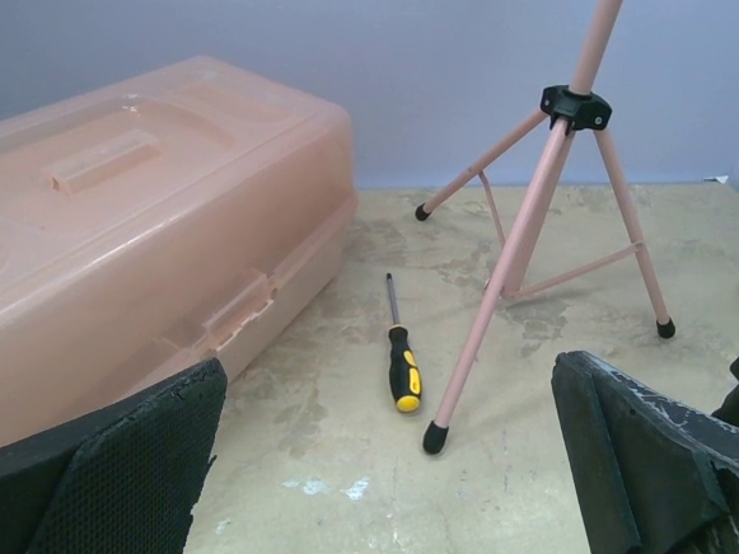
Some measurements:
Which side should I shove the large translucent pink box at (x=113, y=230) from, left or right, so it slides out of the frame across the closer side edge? Right.
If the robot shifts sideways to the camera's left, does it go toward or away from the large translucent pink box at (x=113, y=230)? Toward.
